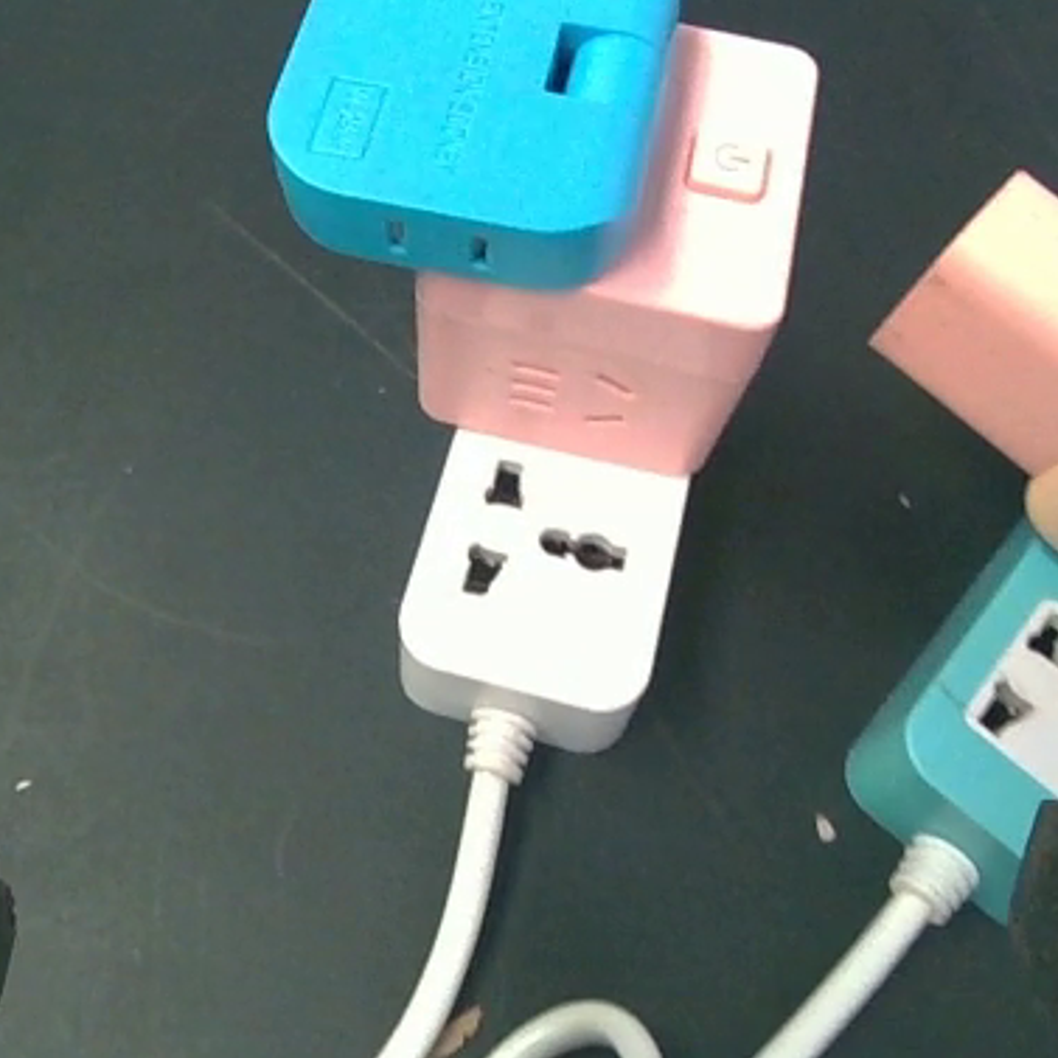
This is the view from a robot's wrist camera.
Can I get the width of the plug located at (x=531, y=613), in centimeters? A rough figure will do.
I'd say 5 centimeters.

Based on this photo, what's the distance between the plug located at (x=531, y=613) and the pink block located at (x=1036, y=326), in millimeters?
I'd say 103 millimeters.

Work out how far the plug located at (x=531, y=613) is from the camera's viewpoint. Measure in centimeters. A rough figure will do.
21 centimeters.

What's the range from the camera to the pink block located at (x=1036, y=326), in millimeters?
Around 191 millimeters.

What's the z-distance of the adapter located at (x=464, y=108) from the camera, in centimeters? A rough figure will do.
16 centimeters.

